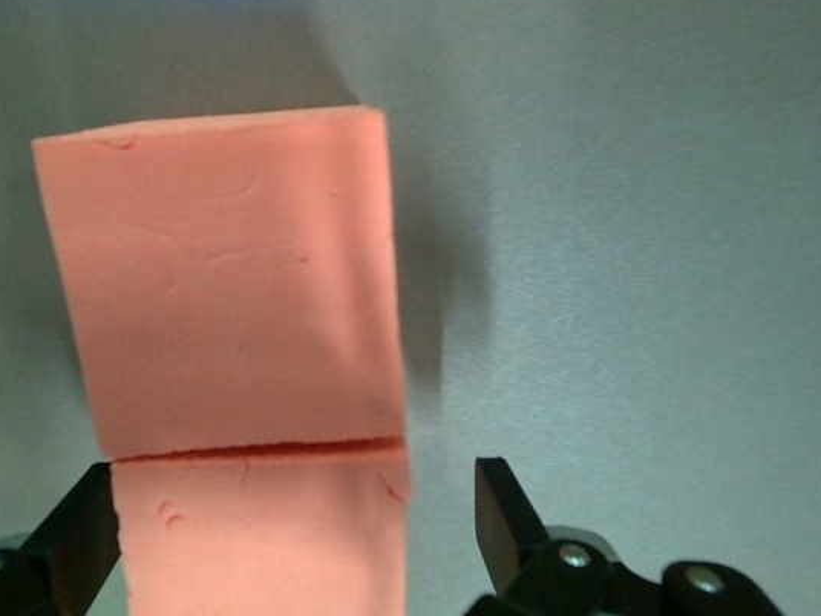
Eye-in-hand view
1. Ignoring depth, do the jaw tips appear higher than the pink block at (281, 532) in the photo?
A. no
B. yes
B
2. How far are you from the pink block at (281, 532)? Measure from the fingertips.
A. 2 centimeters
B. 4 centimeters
B
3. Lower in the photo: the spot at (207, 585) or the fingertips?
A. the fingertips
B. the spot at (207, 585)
B
